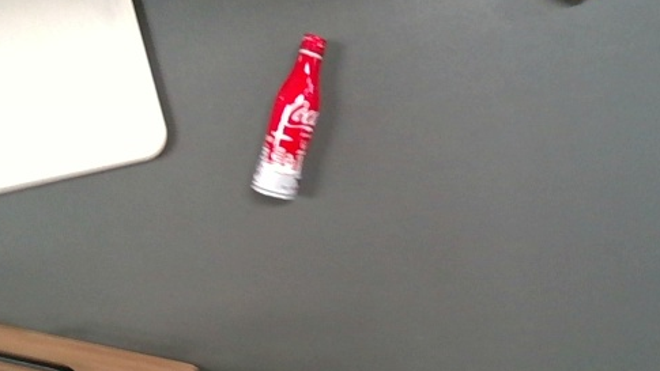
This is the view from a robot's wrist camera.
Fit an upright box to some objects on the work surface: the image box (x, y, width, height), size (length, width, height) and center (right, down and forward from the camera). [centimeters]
- red coca-cola bottle: [252, 34, 73, 166], [18.3, 5.0, 5.0], [-4.0, -7.8, 61.5] cm

